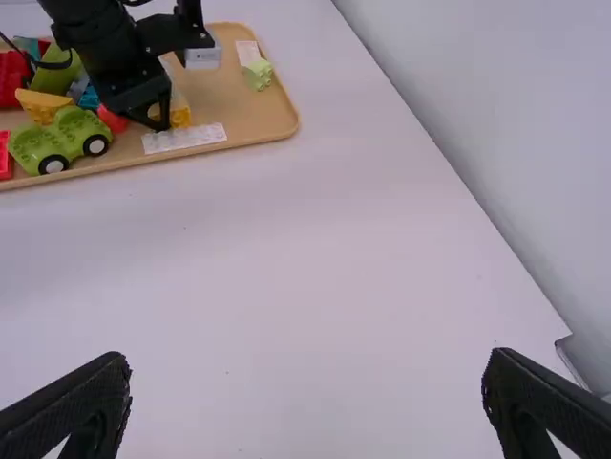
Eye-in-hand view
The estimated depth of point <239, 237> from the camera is 392 mm.
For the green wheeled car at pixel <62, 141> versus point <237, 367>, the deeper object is the green wheeled car at pixel <62, 141>.
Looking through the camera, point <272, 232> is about 401 mm away.
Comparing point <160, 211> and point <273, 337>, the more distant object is point <160, 211>.
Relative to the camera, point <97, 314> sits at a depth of 331 mm.
